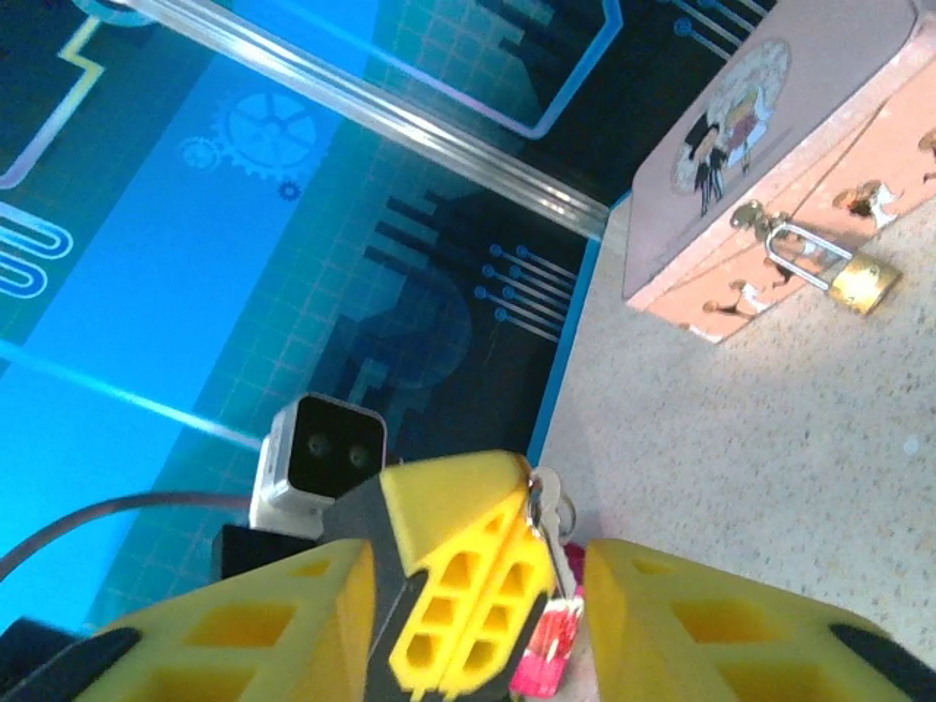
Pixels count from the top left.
In a horizontally flipped copy of this photo, which side would the thin silver key located at 547,496 be on compared with the padlock, left or right?
right
Which of the gripper's sides, right or left, faces away from the padlock from the wrist camera's view?
left
If someone denied that the padlock is farther from the camera than the thin silver key located at 547,496, would they be right or wrong?
wrong
A robot must reject the incorrect claim about distance to the camera. Which does it reject: the thin silver key located at 547,496 is nearer or the padlock is nearer?
the padlock is nearer
